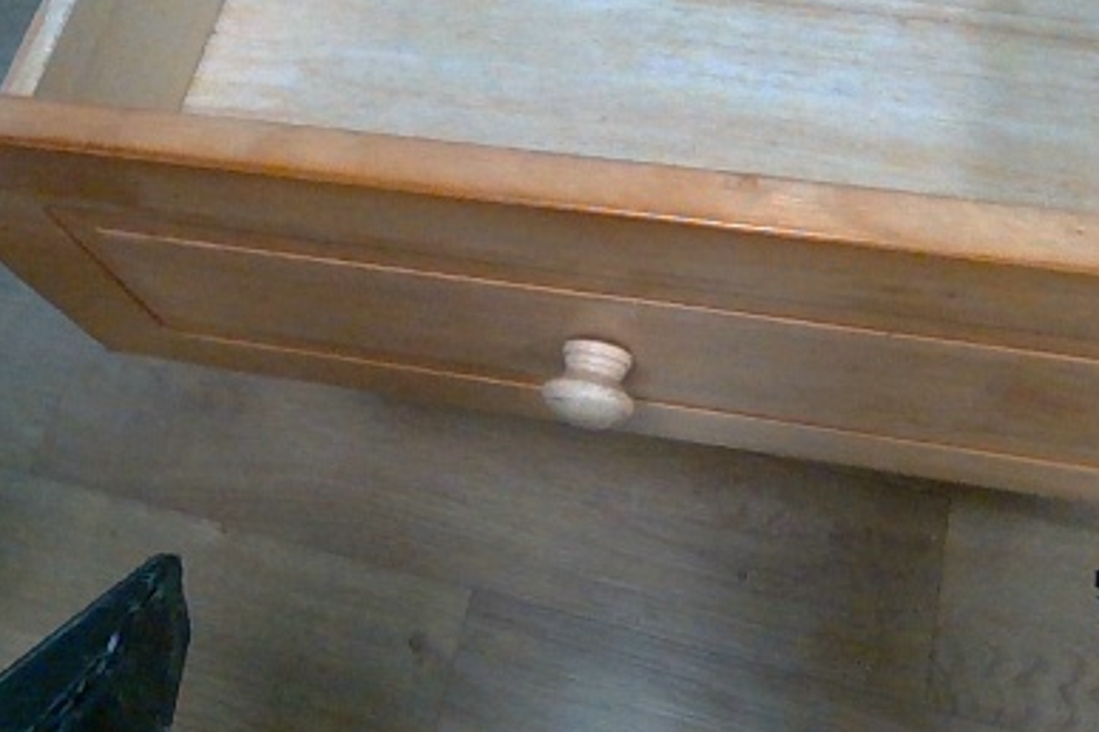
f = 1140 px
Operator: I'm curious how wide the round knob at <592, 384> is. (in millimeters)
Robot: It measures about 20 millimeters.
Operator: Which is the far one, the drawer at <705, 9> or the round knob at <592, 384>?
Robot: The drawer is deeper.
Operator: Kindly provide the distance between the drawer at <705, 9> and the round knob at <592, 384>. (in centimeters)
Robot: Around 15.9 centimeters.
